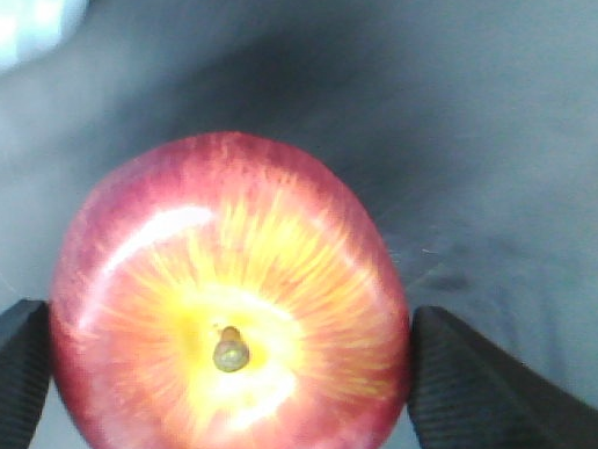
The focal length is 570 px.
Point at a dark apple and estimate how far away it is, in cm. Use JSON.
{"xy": [230, 319], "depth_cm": 11.2}
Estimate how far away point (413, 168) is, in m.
0.241
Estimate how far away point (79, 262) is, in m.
0.111
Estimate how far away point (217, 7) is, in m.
0.227
